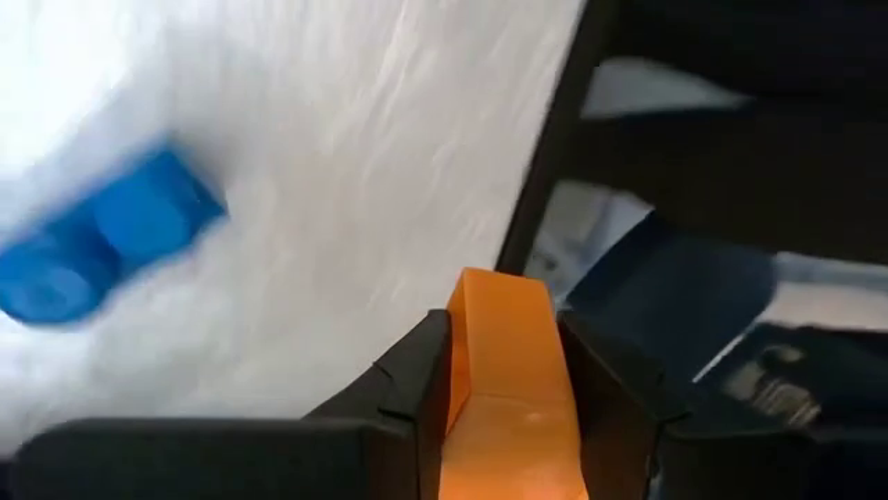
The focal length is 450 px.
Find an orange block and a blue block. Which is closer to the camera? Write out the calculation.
Orange block: at (514, 438), depth ≈ 8.4 cm
Blue block: at (136, 221), depth ≈ 13.3 cm
Depths: 8.4 < 13.3
Closer to the camera: orange block
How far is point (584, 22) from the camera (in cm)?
23.8
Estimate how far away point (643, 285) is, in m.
0.805
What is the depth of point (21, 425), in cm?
18.4
